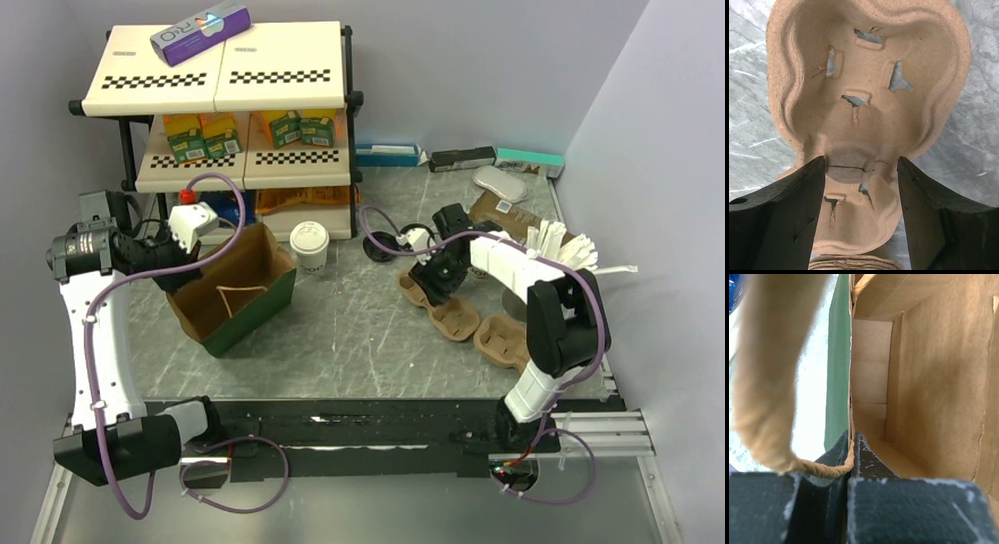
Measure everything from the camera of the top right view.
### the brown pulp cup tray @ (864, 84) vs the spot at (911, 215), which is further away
The brown pulp cup tray @ (864, 84).

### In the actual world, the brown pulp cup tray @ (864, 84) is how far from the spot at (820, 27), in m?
About 0.049 m.

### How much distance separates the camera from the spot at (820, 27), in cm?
About 12.2 cm.

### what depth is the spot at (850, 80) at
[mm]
About 156 mm.

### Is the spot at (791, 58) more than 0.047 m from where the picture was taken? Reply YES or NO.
YES.

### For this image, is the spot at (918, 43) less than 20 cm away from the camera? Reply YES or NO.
YES.

